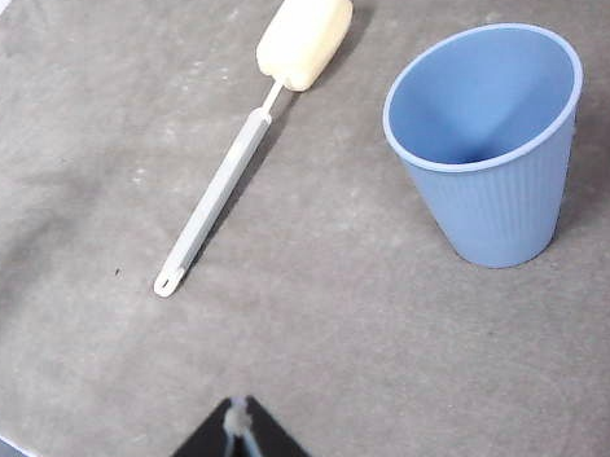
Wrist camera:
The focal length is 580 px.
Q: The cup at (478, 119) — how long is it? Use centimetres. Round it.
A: 11 centimetres.
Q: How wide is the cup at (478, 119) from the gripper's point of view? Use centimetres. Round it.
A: 8 centimetres.
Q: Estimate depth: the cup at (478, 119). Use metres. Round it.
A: 0.31 metres.
